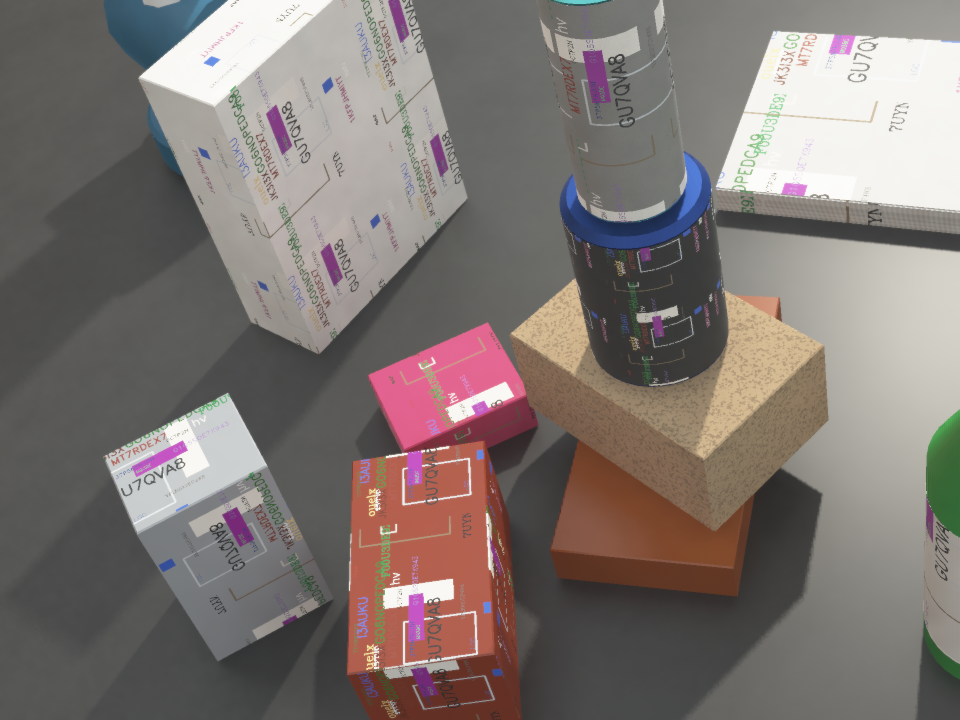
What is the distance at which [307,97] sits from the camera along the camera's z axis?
90.6 cm

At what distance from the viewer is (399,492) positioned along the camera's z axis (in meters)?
0.819

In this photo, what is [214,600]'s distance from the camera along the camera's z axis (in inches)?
32.55

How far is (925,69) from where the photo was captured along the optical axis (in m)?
1.035

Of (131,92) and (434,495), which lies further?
(131,92)

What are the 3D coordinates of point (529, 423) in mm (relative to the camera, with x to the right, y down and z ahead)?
(30, 38, 921)

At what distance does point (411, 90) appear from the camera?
3.217ft

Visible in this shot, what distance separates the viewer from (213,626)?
84.0 centimetres

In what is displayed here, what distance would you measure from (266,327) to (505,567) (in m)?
0.281

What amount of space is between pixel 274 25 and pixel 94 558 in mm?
334

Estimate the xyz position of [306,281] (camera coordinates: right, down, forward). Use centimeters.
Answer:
(-10.8, -4.9, 96.5)

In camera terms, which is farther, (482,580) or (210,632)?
(210,632)

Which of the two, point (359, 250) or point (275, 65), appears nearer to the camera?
point (275, 65)

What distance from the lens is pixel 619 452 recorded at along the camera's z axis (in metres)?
0.843

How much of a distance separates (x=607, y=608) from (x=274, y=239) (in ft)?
0.976

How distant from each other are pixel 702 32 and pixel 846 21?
0.104 metres

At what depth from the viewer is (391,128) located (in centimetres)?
97.8
